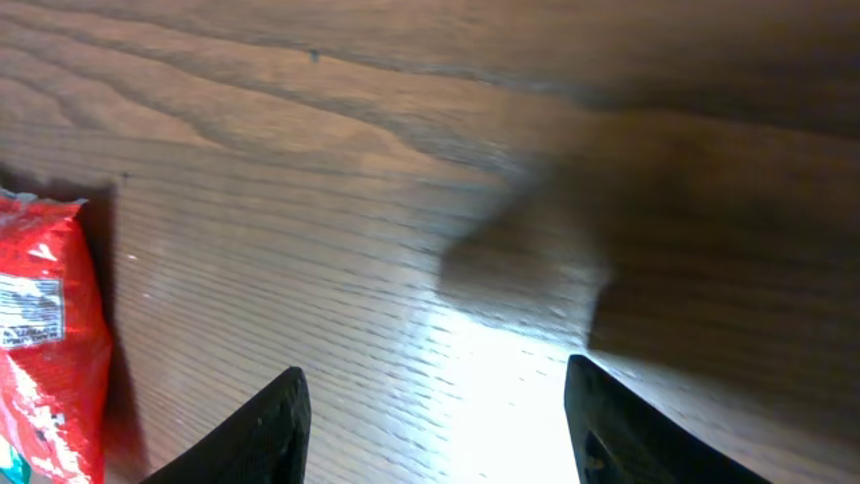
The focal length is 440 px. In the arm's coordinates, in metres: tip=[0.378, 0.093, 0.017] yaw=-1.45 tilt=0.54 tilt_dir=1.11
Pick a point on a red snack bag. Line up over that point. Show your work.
Red snack bag: at (55, 338)
Spot straight below the gripper: (472, 354)
Gap right in the picture ≈ -0.183 m
Gap up in the picture ≈ -0.021 m, after correcting for the viewing angle (in raw pixels, the point is above the landing spot)
Picture right, in the arm's axes = (cos(yaw), sin(yaw)) = (cos(-1.45), sin(-1.45)) = (0.121, -0.993)
Picture up, in the arm's axes = (-sin(yaw), cos(yaw)) = (0.993, 0.121)
Move = gap right · picture right + gap up · picture up = -0.183 · (0.121, -0.993) + (-0.021) · (0.993, 0.121) = (-0.043, 0.179) m
Target = tip + move = (0.378, 0.093) + (-0.043, 0.179) = (0.335, 0.272) m
Distance to move = √((-0.043)² + 0.179²) = 0.184 m
Lined up before the move (within 0.02 m)? 0.184 ≥ 0.02, so no
